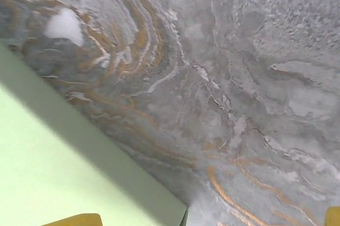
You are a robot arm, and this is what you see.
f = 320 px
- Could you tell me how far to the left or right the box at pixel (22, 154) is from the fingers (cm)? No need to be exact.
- 8 cm to the left
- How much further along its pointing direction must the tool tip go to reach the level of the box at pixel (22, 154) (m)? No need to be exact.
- around 0.04 m
